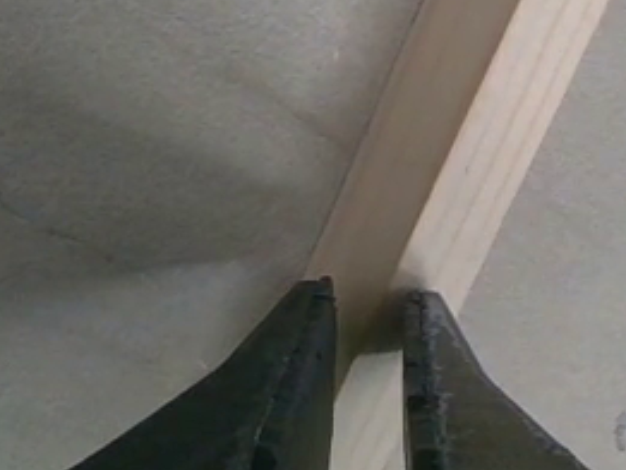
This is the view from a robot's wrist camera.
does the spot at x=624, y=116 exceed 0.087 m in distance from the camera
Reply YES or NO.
YES.

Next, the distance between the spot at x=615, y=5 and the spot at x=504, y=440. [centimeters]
9.6 cm.

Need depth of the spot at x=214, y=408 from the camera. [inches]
3.9 in.

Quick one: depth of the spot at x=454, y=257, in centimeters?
14.6 cm.

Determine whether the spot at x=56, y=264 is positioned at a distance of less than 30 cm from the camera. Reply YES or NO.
YES.

